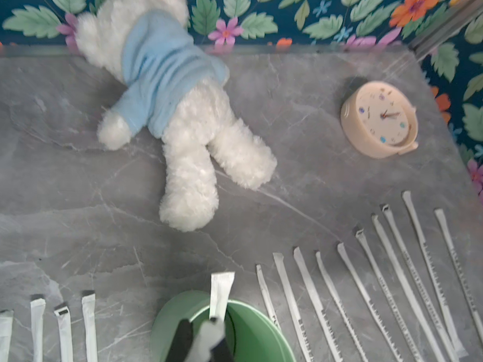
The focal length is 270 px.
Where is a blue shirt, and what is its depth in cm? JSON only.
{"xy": [164, 62], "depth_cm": 31.6}
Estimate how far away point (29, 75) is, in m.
0.385
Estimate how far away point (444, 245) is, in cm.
45.2
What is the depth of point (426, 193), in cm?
47.7
